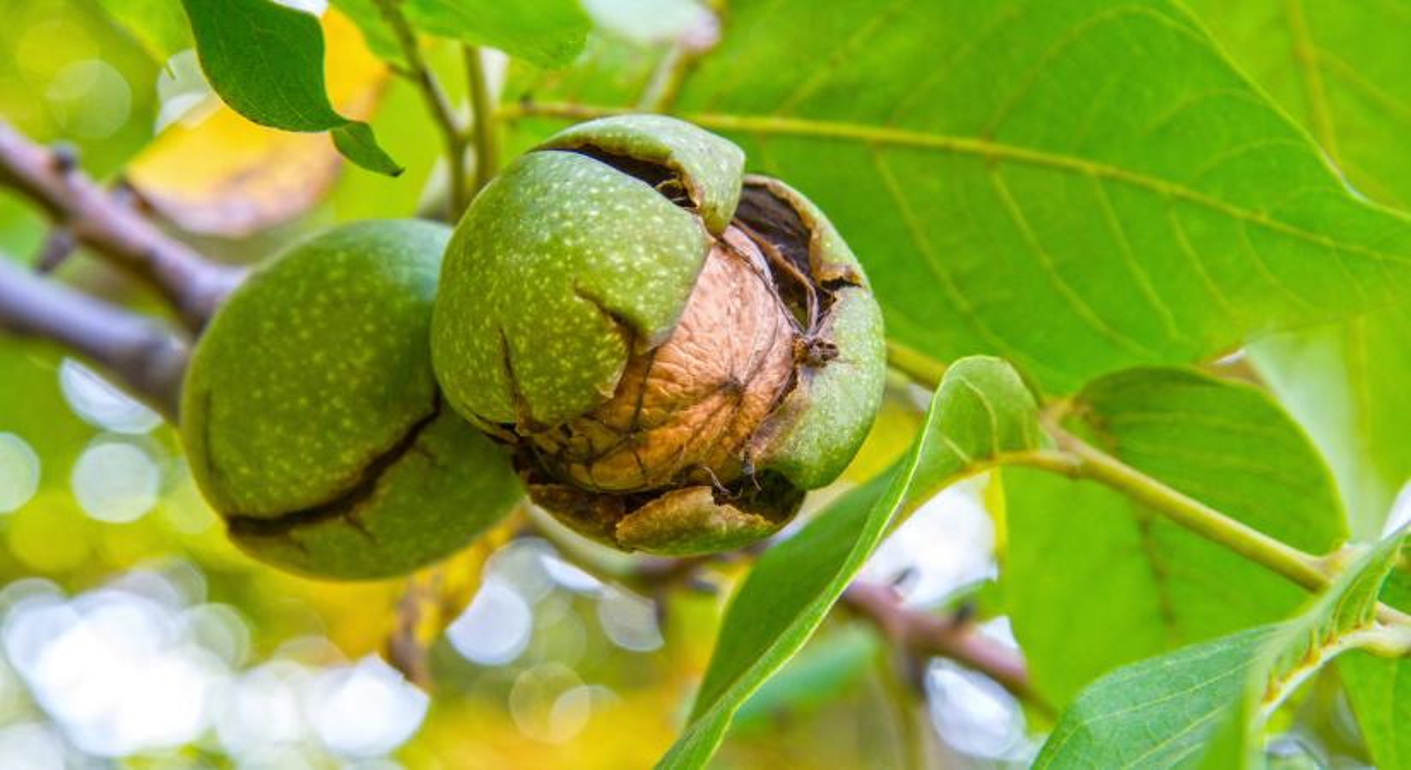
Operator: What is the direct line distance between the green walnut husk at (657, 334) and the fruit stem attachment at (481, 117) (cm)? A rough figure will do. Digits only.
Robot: 6
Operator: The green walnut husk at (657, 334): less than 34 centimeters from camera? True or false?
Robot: True.
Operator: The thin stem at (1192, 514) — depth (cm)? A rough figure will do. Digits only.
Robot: 24
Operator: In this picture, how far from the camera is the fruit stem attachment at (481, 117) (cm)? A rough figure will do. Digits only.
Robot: 26
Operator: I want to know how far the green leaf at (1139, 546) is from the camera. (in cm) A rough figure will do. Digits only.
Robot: 27
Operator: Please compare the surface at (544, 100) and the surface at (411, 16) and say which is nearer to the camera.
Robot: surface at (411, 16)
